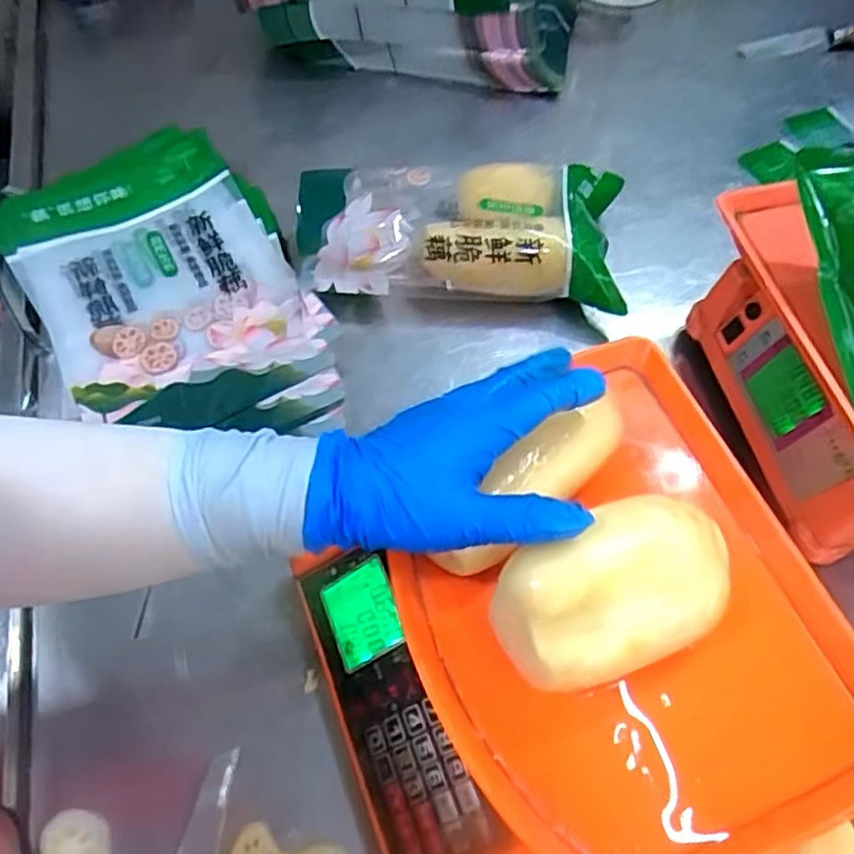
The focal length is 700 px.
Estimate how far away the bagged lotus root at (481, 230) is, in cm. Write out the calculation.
Opposite edges: (296, 238), (608, 241)
Real size ≈ 28.4 cm
Size in pixels = sqrt((608 - 296)^2 + (241 - 238)^2) = 312 px
Depth = focal length * real size / size in pixels = 700 * 28.4 / 312 = 63.7 cm
